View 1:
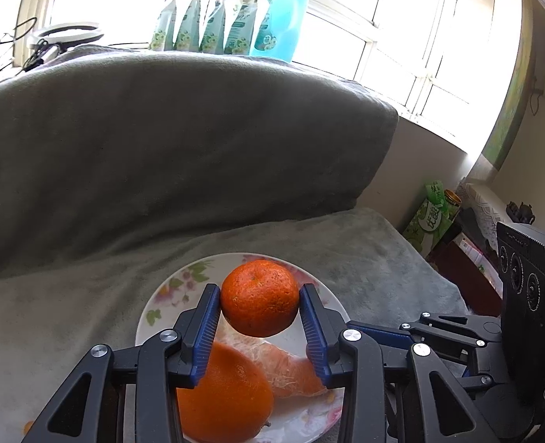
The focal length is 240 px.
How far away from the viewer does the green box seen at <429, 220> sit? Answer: 60.5 centimetres.
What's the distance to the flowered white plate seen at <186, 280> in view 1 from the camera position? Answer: 19.0 centimetres.
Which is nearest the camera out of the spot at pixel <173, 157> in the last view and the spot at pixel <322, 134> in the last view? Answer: The spot at pixel <173, 157> in the last view.
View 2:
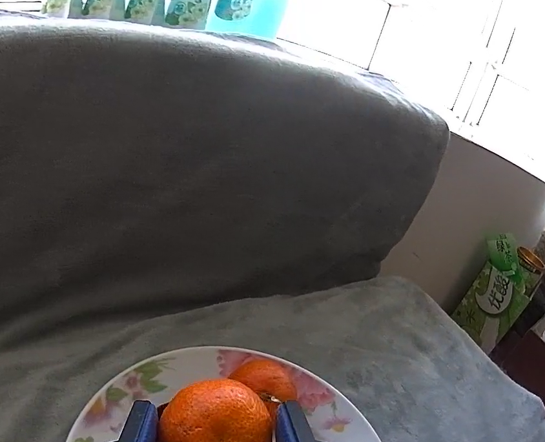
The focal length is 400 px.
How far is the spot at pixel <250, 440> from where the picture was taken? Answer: 9.7 centimetres.
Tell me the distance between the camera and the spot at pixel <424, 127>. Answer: 36.8 centimetres.
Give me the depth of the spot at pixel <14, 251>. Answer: 20.4 centimetres.
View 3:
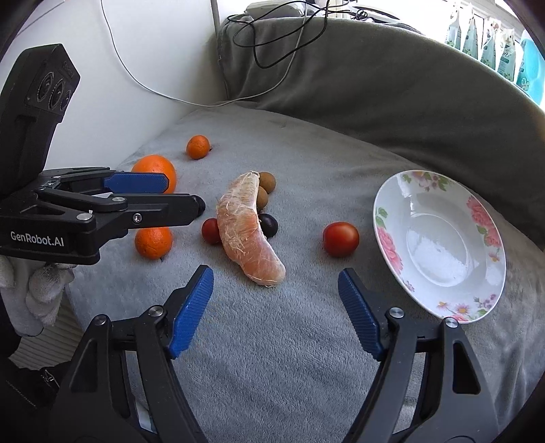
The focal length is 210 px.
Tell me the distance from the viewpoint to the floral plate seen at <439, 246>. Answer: 16.8 centimetres.
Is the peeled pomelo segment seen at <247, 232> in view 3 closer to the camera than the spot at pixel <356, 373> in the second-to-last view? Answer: Yep.
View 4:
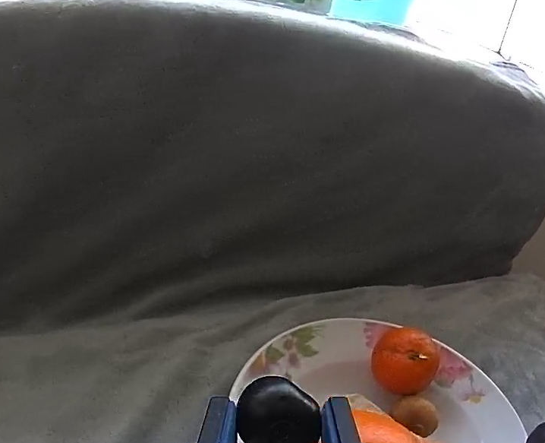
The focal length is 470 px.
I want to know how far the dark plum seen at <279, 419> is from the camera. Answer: 11.1 centimetres.
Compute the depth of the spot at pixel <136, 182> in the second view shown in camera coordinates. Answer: 23.4 centimetres.
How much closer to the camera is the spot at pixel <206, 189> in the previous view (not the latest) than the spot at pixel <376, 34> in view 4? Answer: 6.4 centimetres.
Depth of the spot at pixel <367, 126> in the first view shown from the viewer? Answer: 31.2 centimetres.
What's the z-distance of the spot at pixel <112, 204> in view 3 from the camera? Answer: 7.7 centimetres.
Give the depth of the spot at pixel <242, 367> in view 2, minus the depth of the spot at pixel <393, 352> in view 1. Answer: 13.3 centimetres.
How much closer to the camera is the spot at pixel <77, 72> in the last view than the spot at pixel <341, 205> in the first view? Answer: 18.0 centimetres.
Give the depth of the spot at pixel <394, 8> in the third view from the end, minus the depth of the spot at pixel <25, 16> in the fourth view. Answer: 105.3 centimetres.
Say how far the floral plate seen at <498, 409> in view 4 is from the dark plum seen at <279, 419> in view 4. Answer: 20.1 centimetres.
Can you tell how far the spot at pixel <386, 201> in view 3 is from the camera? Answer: 18.4 centimetres.
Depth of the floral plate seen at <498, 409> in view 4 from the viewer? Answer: 24.4 centimetres.
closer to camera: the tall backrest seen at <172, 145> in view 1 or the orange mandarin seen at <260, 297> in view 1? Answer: The orange mandarin.
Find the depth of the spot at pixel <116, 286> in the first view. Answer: 18.5 centimetres.
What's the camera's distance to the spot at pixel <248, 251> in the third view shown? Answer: 16.6 centimetres.
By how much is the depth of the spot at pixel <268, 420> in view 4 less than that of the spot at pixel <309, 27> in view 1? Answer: 74.4 centimetres.
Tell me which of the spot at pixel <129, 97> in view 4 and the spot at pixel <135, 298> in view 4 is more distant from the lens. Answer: The spot at pixel <135, 298> in view 4.
